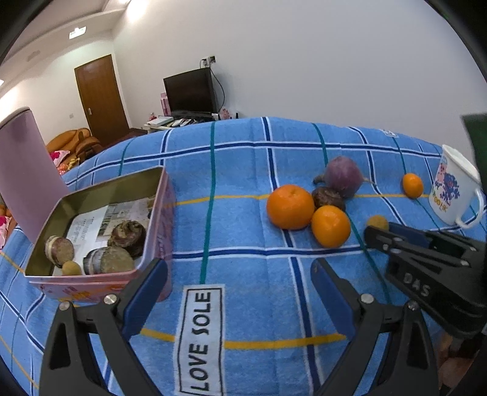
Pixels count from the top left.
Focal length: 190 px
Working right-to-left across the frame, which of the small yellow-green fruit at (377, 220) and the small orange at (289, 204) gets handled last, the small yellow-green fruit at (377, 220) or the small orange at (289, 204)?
the small orange
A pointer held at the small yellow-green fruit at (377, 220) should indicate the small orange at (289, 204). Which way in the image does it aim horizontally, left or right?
left
